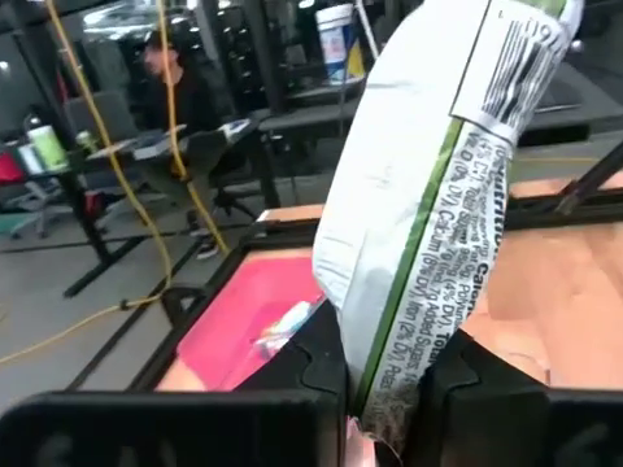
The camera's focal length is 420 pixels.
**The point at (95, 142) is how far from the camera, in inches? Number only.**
98.3

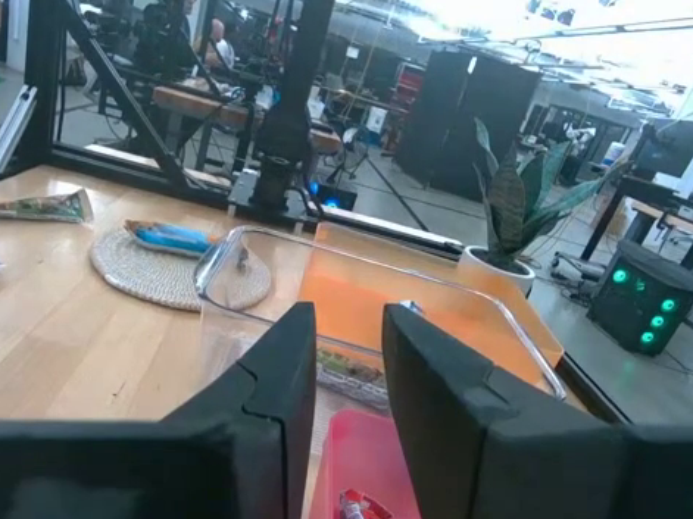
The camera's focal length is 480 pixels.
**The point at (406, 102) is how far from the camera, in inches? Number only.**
191.9

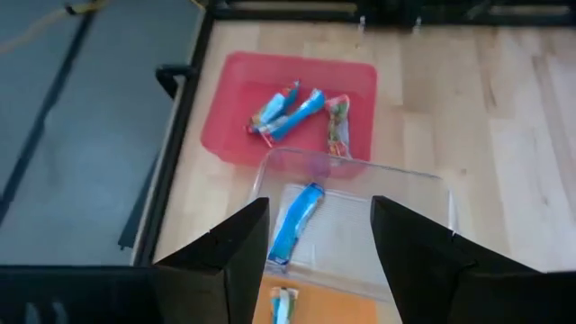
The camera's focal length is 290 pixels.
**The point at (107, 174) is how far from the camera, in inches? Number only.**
55.3

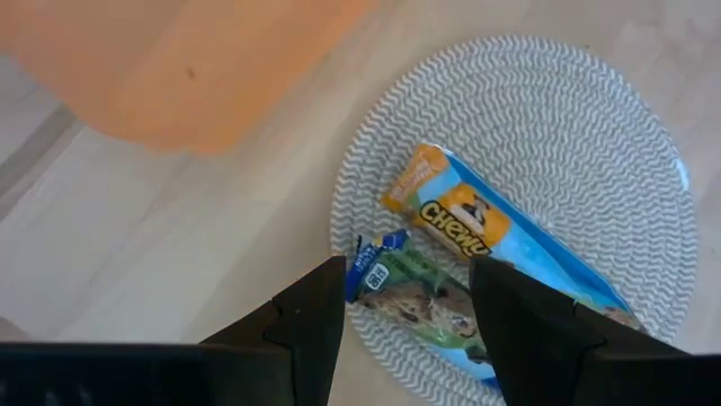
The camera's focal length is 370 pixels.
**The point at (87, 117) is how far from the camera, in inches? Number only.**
6.6

